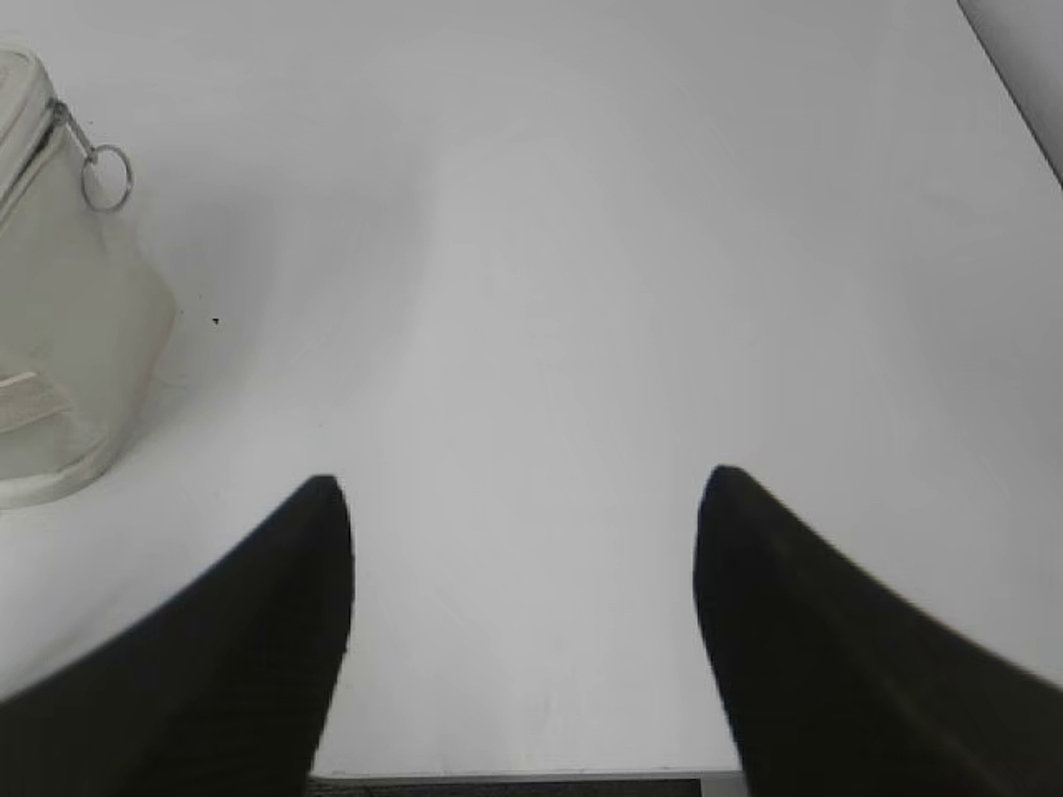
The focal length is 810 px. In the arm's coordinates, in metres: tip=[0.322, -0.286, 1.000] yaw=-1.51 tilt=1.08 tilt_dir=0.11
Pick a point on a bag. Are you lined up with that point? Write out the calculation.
Bag: at (67, 317)
Where the gripper would land, going straight down: below the picture
Gap right in the picture: about -0.198 m
Gap up in the picture: about 0.173 m
Picture right, in the arm's axes = (cos(yaw), sin(yaw)) = (cos(-1.51), sin(-1.51)) = (0.061, -0.998)
Picture up, in the arm's axes = (-sin(yaw), cos(yaw)) = (0.998, 0.061)
Move = gap right * picture right + gap up * picture up = -0.198 * (0.061, -0.998) + 0.173 * (0.998, 0.061) = (0.161, 0.208) m
New position = tip + move = (0.322, -0.286) + (0.161, 0.208) = (0.483, -0.078) m
Distance to move = sqrt(0.161^2 + 0.208^2) = 0.263 m
Lined up (within 0.02 m)? 0.263 >= 0.02, so no
